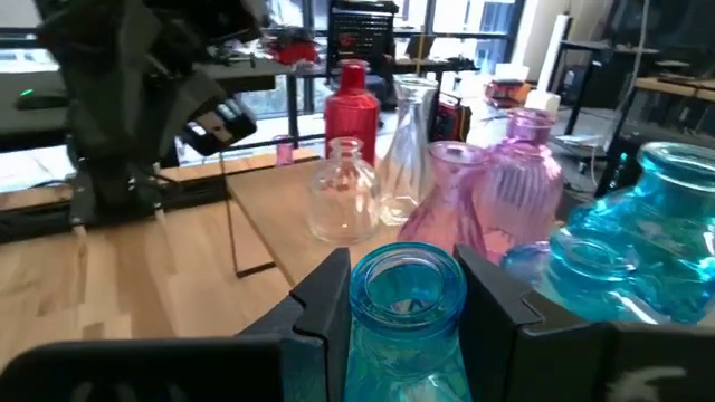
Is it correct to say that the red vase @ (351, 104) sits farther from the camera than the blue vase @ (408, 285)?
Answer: Yes.
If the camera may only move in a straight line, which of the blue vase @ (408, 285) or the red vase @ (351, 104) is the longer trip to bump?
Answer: The red vase.
